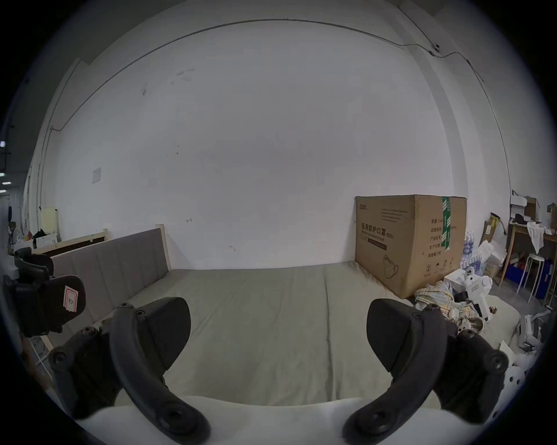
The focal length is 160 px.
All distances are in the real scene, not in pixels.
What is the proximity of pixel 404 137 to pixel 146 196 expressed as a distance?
227.3 centimetres

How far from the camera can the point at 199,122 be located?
1040mm

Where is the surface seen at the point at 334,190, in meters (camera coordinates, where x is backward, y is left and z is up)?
(-1.111, -0.395, 0.229)

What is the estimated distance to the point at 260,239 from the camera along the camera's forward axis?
45.30 inches

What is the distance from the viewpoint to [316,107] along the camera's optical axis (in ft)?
3.36

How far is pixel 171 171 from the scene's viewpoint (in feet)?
3.56

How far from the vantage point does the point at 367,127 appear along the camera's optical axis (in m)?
1.03

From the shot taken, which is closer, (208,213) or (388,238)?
(388,238)

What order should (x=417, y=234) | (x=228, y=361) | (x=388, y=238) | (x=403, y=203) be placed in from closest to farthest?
(x=228, y=361)
(x=417, y=234)
(x=403, y=203)
(x=388, y=238)

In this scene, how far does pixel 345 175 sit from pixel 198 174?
1078 mm

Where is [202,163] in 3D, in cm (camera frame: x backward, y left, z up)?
(-108.2, 56.2, 43.7)

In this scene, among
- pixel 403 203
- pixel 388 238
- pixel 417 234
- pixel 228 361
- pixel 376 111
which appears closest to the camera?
pixel 228 361

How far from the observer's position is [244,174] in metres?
1.09

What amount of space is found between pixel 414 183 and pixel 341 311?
123.4 cm

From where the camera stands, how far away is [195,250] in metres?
1.16

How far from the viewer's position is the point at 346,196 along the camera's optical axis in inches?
43.96

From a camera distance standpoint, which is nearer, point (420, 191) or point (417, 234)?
point (417, 234)

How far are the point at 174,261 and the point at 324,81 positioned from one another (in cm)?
193.0

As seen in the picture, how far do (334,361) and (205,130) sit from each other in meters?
1.50

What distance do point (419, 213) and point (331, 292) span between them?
0.57 metres

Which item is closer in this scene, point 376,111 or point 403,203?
point 403,203

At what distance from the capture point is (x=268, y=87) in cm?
100.6

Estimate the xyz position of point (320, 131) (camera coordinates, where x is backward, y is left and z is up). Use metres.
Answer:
(-1.050, -0.304, 0.664)
